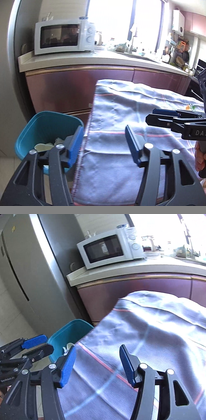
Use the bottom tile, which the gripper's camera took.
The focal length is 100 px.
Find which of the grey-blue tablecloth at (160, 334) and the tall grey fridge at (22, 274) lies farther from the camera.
tall grey fridge
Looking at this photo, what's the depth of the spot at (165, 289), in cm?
43.4
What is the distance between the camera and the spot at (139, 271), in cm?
43.4
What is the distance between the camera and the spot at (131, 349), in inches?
7.1
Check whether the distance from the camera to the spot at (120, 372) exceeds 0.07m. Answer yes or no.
Yes
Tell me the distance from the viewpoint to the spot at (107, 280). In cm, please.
52.9
